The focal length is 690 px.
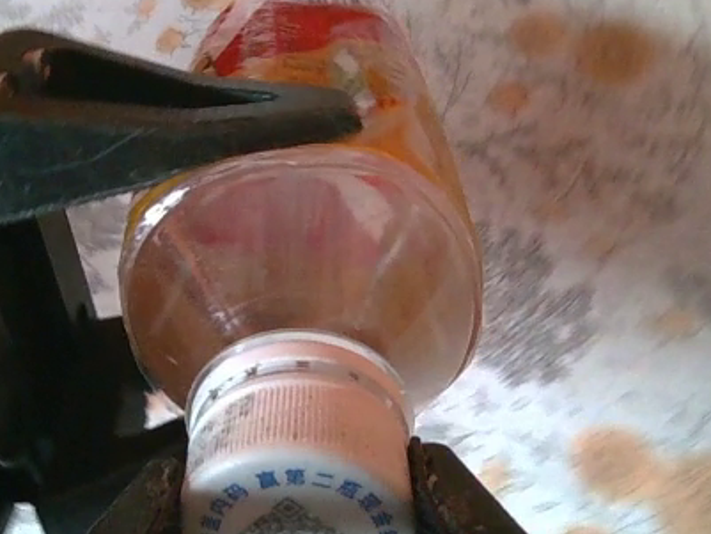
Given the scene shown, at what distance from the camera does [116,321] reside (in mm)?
183

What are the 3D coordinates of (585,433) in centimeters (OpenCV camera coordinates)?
(10.0, 7.3, 31.6)

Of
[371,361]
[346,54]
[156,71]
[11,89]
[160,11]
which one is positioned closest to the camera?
[371,361]

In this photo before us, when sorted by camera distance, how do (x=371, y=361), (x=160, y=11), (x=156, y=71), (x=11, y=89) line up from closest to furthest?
(x=371, y=361), (x=11, y=89), (x=156, y=71), (x=160, y=11)

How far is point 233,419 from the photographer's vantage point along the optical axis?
0.084 meters

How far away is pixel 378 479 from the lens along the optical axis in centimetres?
7.9

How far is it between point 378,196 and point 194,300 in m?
0.035

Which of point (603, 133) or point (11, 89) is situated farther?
point (603, 133)

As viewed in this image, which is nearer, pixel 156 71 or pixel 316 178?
pixel 316 178

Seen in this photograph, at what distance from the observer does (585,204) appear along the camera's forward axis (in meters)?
0.346

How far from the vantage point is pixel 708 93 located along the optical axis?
1.145 ft

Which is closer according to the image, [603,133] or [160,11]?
[603,133]

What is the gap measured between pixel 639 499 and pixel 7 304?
0.269 meters

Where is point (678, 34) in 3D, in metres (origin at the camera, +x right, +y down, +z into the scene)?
(0.161, -0.117, 0.361)

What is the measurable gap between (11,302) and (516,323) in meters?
0.247

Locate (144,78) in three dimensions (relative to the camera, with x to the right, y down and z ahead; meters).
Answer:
(-0.043, -0.038, 0.137)

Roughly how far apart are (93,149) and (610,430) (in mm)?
274

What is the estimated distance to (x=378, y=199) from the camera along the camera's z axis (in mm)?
111

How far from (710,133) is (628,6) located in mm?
82

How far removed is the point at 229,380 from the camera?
0.090 meters

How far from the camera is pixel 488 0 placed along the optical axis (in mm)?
392

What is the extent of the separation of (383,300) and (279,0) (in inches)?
4.32

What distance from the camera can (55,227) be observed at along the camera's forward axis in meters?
0.162
